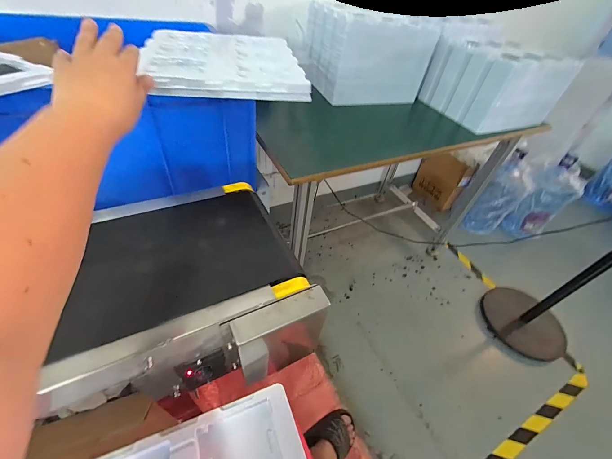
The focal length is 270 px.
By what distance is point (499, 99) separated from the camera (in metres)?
0.781

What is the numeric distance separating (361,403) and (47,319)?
3.420ft

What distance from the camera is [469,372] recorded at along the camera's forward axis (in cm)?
107.4

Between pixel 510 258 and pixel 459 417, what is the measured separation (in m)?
1.002

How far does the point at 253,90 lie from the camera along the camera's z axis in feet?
1.416

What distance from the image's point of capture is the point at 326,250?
1.421 m

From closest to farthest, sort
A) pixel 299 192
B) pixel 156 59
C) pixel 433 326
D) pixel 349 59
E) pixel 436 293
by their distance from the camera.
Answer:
pixel 156 59 < pixel 299 192 < pixel 349 59 < pixel 433 326 < pixel 436 293

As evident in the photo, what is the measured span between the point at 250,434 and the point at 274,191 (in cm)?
110.7

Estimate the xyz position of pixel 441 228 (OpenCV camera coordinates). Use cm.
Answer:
(68.2, -0.3, 137.3)

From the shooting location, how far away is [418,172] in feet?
5.925

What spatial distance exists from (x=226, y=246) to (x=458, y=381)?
1099 mm

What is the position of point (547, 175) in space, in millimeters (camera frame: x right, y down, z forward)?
(1254, -279, 1421)

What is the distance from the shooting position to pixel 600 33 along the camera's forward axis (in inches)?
61.14

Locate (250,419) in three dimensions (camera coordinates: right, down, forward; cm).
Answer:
(-7.5, 25.8, 37.2)

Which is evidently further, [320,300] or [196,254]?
[196,254]

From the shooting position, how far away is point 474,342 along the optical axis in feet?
3.715

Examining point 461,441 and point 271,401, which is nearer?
point 271,401

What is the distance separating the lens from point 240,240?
409 millimetres

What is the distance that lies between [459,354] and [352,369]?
454 millimetres

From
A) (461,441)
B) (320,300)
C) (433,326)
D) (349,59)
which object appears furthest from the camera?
(433,326)

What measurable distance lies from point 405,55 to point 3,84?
91.2 cm

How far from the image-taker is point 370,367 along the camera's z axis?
1.036 meters
